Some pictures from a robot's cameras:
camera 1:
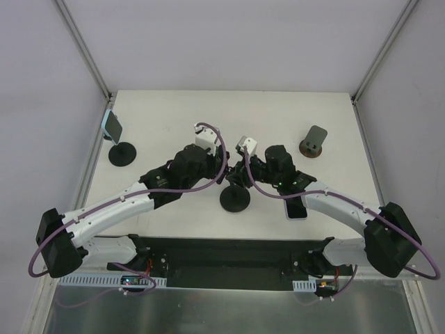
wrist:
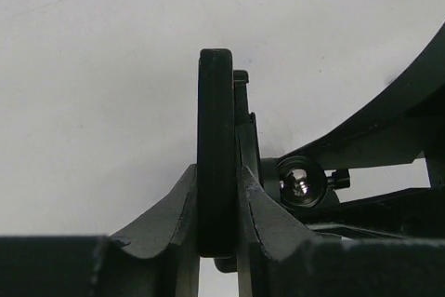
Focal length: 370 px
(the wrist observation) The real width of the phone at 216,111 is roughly 1.3 centimeters.
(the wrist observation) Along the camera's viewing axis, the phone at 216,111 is 12.0 centimeters out.
